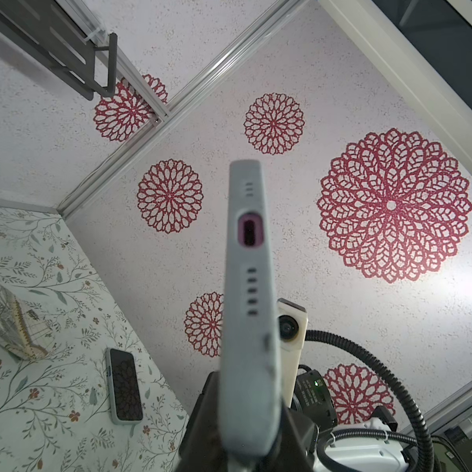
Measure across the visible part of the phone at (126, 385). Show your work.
Actual size ≈ 6.6 cm
Edges: (108, 387), (138, 384)
Size in the image = √((138 - 108)² + (387 - 384)²) = 30 px
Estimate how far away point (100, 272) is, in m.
0.802
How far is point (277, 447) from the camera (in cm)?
6.1
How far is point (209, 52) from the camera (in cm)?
70.0
